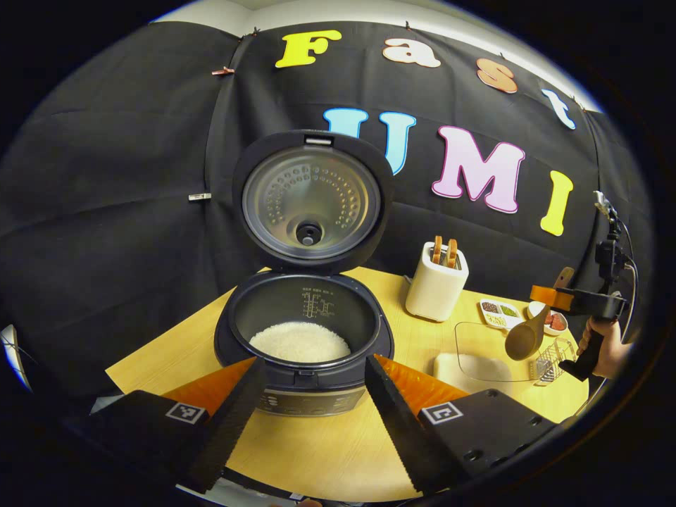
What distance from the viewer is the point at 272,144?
24.7 cm

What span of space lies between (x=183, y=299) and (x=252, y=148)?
901 millimetres

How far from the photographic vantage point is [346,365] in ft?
0.71

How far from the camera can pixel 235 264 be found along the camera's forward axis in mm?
955

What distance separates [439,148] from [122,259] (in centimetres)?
118.4

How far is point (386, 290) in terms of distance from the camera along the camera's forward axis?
670mm

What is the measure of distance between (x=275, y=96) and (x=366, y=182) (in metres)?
0.82

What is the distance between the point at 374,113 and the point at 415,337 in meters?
0.81

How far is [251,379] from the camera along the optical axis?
0.10m

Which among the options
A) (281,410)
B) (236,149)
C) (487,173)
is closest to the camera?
(281,410)

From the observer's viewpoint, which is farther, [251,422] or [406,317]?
[406,317]

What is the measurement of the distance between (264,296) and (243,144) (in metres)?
0.82

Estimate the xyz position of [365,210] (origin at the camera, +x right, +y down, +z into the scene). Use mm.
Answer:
(43, -74, 333)

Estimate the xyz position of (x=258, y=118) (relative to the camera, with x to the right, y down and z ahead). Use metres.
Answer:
(-0.313, -0.649, 0.744)

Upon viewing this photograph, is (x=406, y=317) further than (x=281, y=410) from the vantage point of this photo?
Yes

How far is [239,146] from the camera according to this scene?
0.80m

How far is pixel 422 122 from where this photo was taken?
625mm

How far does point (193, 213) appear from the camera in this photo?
2.657 ft

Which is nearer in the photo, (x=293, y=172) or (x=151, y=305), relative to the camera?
(x=293, y=172)

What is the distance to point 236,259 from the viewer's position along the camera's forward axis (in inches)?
37.41

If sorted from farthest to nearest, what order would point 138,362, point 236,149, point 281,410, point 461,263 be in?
point 236,149
point 461,263
point 138,362
point 281,410

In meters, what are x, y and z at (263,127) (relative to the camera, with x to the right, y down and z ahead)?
(-0.289, -0.596, 0.756)

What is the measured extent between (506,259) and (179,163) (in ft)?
4.42
